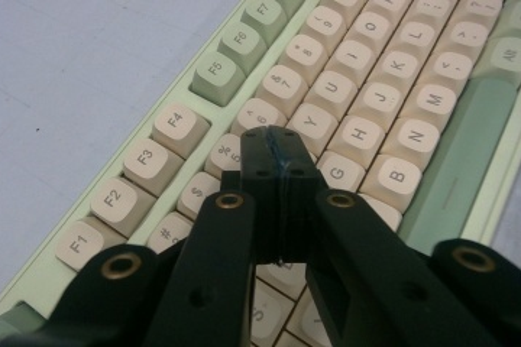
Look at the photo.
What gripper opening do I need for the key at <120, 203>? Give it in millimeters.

Approx. 19mm

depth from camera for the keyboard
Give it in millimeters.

Approx. 129mm

